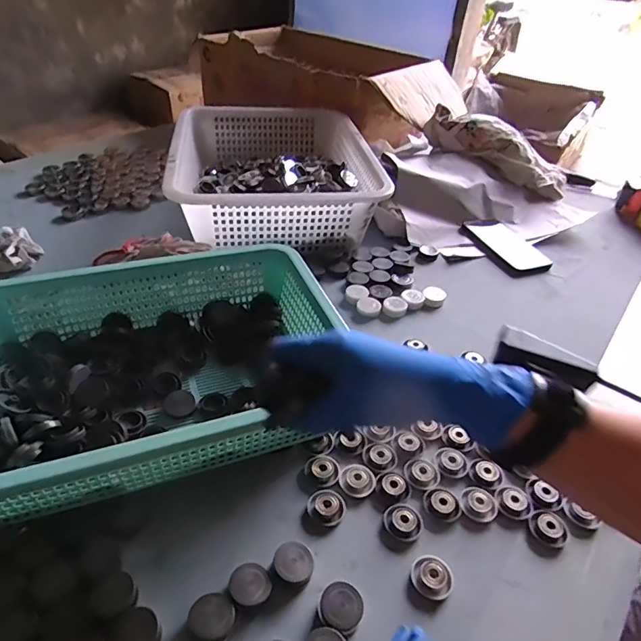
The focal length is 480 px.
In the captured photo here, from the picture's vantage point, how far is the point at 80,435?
0.45 meters

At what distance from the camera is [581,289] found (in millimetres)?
802

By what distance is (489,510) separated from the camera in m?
0.44

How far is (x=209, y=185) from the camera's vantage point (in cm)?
85.4

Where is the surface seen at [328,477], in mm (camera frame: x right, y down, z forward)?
(8, 152, 460)

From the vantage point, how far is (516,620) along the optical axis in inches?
15.00

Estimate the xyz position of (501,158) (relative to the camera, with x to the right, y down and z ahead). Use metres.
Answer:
(0.381, -0.341, 1.003)

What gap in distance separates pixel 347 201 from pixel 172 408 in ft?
1.30

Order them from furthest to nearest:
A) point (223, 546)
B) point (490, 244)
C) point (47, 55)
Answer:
point (47, 55)
point (490, 244)
point (223, 546)

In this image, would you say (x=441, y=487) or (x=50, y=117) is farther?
(x=50, y=117)

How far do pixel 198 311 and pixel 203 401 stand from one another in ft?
0.47

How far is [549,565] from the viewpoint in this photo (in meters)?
0.41

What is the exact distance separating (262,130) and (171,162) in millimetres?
360

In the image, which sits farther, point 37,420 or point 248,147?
point 248,147

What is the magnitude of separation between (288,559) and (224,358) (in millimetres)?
250

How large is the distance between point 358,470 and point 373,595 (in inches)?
4.41

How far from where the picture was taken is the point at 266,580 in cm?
37.1

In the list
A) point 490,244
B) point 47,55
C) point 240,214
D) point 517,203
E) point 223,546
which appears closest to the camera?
point 223,546

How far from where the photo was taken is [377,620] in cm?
36.4

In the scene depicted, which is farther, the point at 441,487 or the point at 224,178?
the point at 224,178

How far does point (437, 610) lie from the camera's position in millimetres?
379

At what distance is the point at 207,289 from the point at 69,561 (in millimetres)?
325

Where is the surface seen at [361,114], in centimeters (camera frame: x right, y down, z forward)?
(9.6, -48.1, 111.2)
